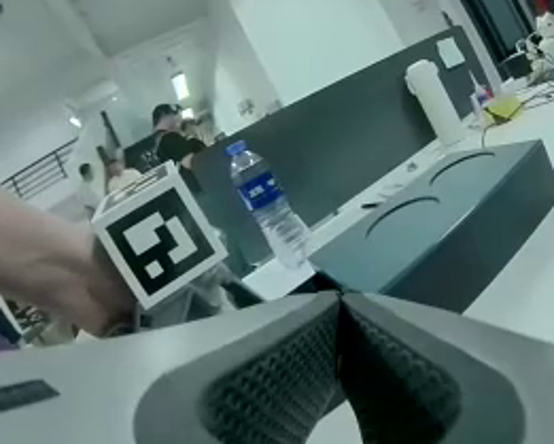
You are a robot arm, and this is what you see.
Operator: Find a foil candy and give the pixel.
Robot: No foil candy in view.
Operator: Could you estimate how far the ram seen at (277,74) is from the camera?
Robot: Not in this picture.
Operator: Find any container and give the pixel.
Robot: (442,217)
